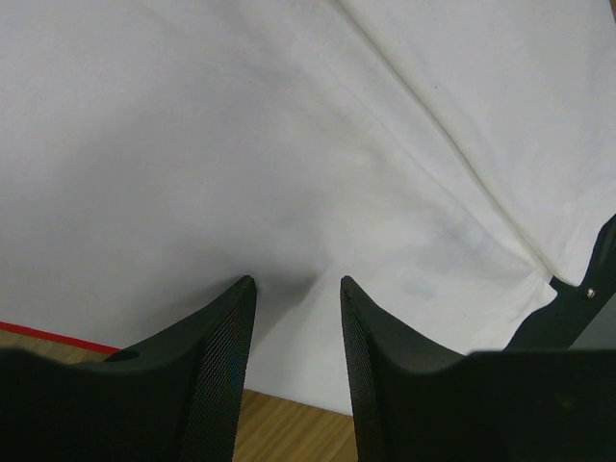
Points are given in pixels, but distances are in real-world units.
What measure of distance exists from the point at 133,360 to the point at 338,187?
0.10 meters

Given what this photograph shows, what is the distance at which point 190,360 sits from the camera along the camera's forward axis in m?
0.07

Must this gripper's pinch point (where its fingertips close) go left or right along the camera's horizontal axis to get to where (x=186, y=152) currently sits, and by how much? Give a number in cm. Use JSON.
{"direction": "left", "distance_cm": 3.3}

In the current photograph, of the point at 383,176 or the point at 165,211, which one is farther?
the point at 383,176

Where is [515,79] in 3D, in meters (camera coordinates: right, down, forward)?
(0.096, -0.073, 0.175)

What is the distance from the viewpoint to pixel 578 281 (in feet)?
0.89

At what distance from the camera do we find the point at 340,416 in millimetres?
213

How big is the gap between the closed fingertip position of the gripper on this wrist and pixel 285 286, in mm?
6

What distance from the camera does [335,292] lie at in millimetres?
169

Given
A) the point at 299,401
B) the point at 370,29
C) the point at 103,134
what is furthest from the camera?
the point at 299,401

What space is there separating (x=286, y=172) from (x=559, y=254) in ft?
0.67

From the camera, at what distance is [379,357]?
0.235 ft

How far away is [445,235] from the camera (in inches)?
7.24

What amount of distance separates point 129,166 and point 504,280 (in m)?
0.21

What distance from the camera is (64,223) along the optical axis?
10.9 cm

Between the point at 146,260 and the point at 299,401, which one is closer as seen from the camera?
the point at 146,260

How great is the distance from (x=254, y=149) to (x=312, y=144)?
0.02 meters

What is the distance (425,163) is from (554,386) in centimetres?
14.3

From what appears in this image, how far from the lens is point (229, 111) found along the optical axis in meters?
0.12

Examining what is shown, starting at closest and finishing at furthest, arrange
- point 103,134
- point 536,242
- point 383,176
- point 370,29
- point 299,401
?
point 103,134
point 370,29
point 383,176
point 299,401
point 536,242

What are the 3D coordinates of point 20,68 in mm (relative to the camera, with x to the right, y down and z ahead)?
(-72, -41, 92)

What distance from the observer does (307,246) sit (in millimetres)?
150

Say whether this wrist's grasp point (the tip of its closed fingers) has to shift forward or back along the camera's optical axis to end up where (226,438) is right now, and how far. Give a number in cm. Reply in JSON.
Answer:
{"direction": "back", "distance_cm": 5.2}

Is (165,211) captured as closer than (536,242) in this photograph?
Yes

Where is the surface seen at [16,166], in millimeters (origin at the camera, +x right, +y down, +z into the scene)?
(-78, -18, 98)

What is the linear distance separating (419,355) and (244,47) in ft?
0.32

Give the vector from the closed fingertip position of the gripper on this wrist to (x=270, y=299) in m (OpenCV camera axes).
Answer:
(-0.010, 0.007, 0.004)
